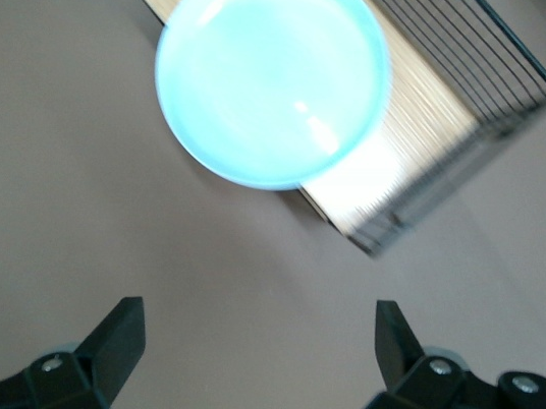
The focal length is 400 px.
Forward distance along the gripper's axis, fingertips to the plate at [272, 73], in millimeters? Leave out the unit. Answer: 180
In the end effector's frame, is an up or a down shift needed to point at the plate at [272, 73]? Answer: up
